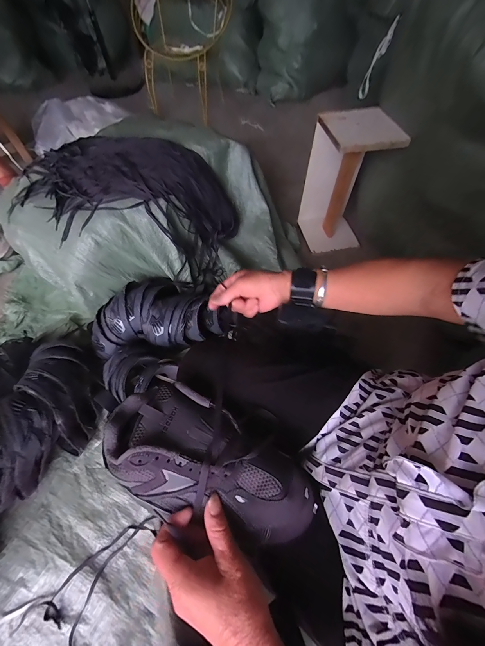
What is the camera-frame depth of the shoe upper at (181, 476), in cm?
29.1
